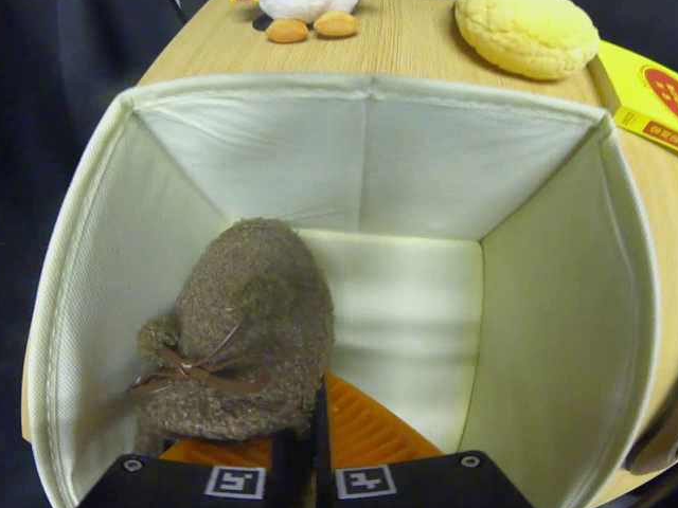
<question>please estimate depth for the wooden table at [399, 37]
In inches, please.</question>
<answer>13.4 inches</answer>
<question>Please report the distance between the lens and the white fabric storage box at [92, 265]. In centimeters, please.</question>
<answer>12.6 centimeters</answer>
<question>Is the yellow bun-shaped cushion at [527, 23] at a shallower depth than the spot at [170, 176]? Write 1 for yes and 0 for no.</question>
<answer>0</answer>
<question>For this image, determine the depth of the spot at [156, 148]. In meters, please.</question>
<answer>0.159 meters</answer>
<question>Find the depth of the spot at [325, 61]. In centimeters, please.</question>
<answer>33.6 centimeters</answer>
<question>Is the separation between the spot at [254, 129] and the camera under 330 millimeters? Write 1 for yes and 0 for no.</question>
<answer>1</answer>
